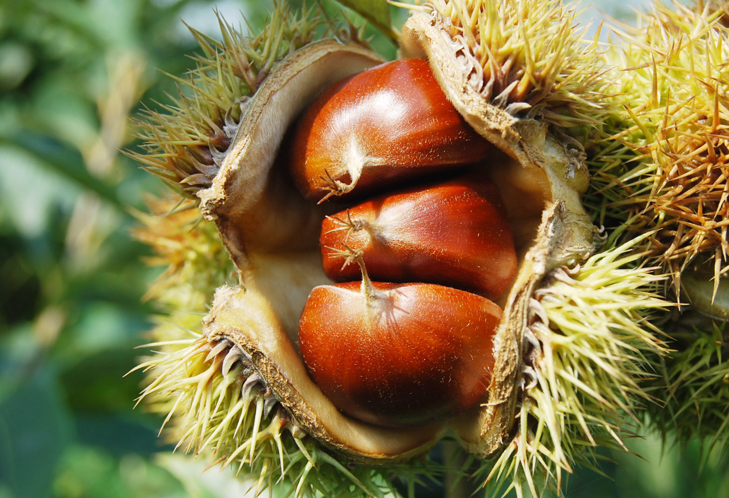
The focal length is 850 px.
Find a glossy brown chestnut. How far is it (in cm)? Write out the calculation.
Pixel: (379, 132)
Edge pixels: (290, 152), (458, 113)
Apparent size = sqrt((458 - 290)^2 + (152 - 113)^2) = 172 px
True size: about 2.7 cm
Depth = focal length * true size / apparent size = 850 * 2.7 / 172 = 13.3 cm
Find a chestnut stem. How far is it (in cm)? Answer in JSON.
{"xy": [360, 261], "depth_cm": 12.5}
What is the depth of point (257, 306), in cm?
14.4
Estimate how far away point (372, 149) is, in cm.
13.2
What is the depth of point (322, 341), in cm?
13.2
